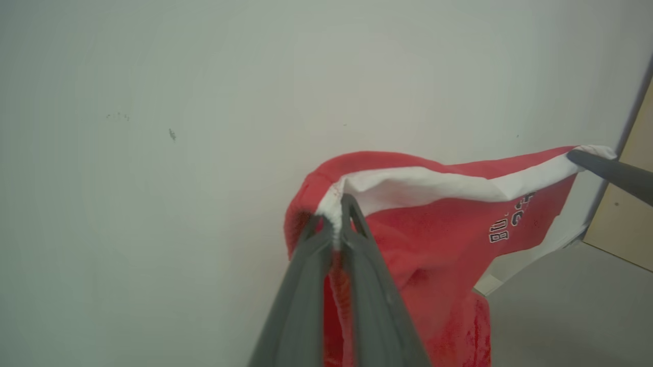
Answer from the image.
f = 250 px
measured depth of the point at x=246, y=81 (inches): 8
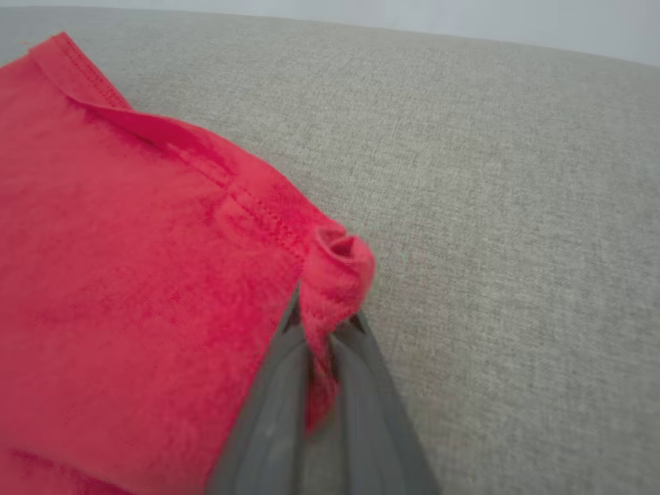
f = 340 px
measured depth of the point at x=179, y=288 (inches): 4
